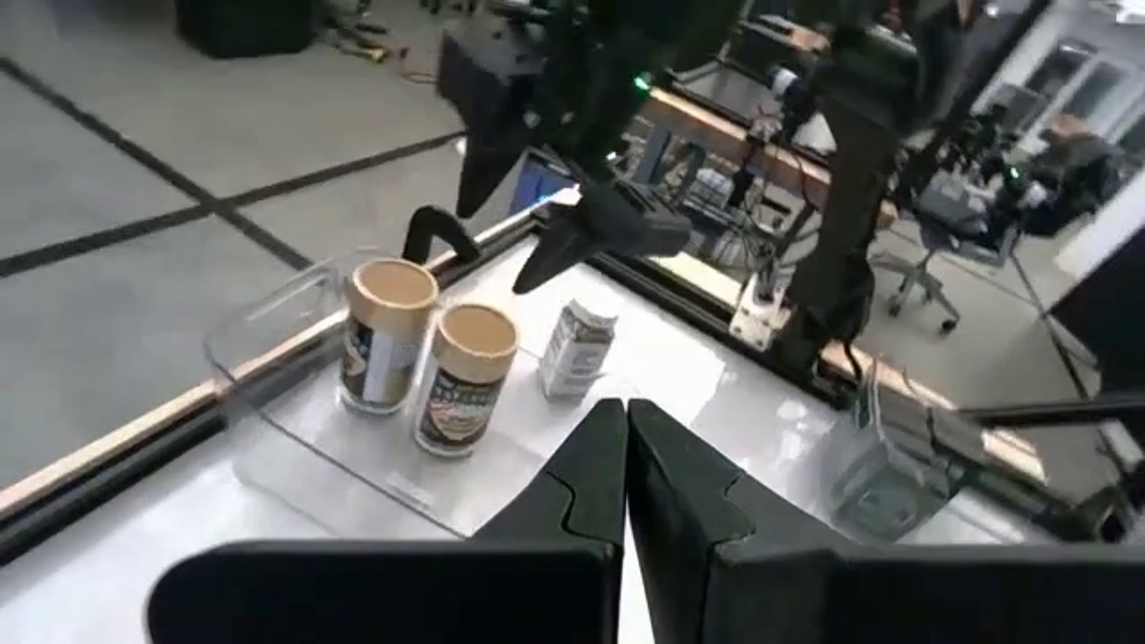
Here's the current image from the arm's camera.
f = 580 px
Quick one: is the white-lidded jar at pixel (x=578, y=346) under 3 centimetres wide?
No.

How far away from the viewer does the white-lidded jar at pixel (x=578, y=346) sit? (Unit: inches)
It's 20 inches away.

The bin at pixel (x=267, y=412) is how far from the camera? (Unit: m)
It's roughly 0.43 metres from the lens.

